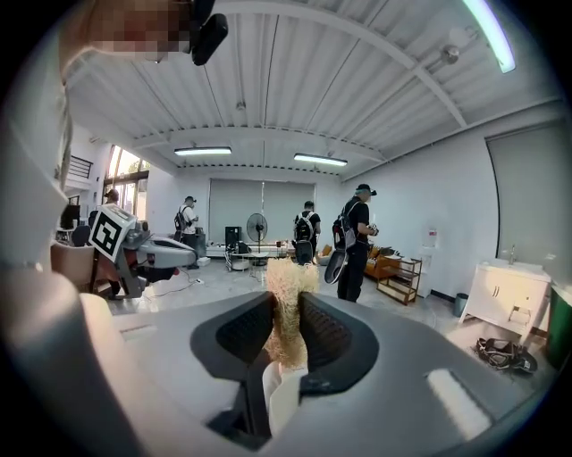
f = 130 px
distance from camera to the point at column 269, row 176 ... 3.88 m.
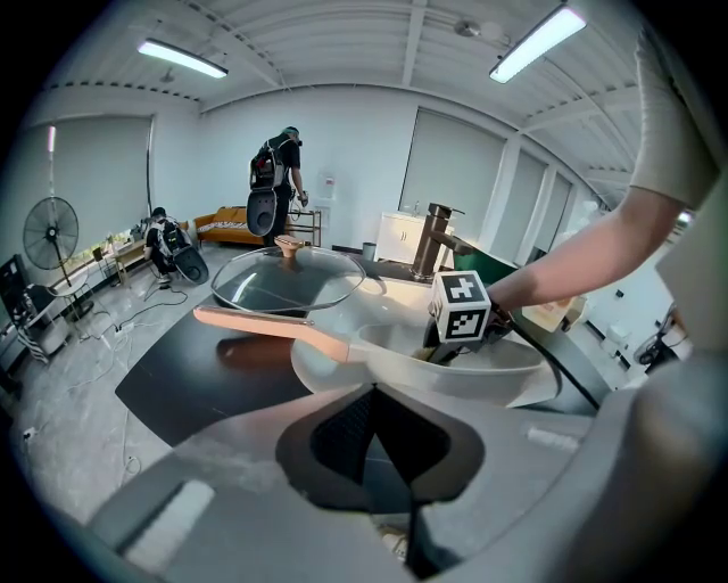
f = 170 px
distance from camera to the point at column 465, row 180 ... 2.16 m.
